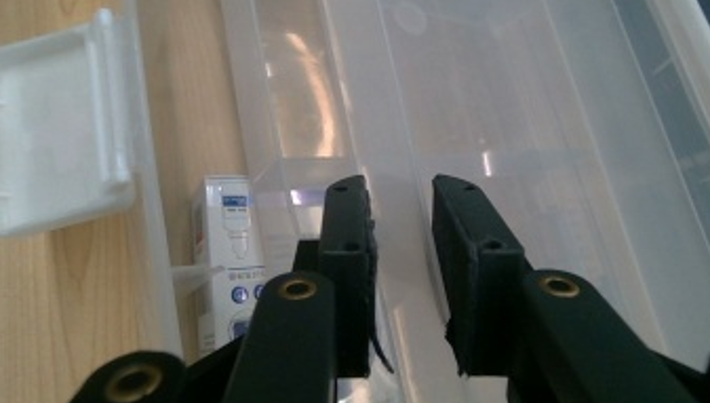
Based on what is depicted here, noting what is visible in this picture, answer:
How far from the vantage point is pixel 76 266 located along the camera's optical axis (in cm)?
21.3

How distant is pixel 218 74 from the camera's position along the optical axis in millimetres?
276

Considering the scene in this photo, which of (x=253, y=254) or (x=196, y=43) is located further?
(x=196, y=43)

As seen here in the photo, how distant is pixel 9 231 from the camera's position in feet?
0.50

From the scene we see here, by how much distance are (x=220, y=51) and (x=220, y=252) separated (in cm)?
13.8

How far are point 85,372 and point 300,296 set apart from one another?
0.18m

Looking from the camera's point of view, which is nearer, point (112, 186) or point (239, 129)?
point (112, 186)

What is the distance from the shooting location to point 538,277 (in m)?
0.07

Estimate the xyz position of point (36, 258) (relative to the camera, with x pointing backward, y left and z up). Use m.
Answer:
(-0.206, 0.141, -0.025)

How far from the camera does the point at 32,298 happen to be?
0.660ft

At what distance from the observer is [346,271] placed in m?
0.08

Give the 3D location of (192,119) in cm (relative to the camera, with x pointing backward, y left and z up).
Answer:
(-26.0, 9.2, 4.7)

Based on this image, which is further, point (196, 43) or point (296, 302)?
point (196, 43)

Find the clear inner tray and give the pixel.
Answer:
[462, 87]

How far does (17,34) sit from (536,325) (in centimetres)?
27.3

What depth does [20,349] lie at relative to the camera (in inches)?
7.64

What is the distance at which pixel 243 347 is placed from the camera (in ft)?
0.20

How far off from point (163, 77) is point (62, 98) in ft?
0.33
